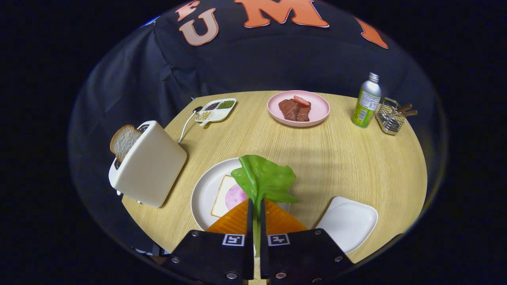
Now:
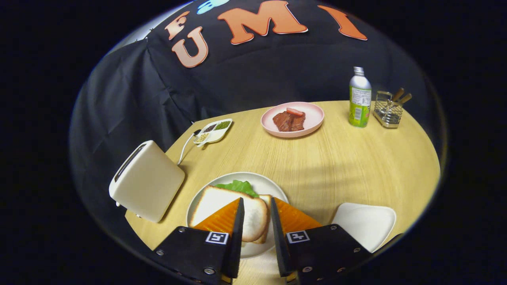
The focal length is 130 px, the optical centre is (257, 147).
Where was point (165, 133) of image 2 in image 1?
[163, 109]
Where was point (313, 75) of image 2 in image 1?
[324, 66]
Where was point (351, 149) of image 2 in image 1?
[350, 146]
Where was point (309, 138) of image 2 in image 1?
[313, 130]
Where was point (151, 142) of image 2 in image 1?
[154, 123]
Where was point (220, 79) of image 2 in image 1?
[227, 58]
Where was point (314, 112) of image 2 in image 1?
[320, 104]
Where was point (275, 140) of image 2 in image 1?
[279, 126]
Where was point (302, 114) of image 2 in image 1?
[309, 104]
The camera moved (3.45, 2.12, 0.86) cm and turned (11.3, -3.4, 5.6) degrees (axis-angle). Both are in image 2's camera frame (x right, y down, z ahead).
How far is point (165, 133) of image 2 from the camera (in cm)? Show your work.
In image 1: (163, 109)
Lens distortion: too large to triangulate
Depth ≈ 85.1 cm
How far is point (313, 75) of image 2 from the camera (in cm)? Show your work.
In image 1: (324, 66)
Lens distortion: too large to triangulate
Depth ≈ 45.0 cm
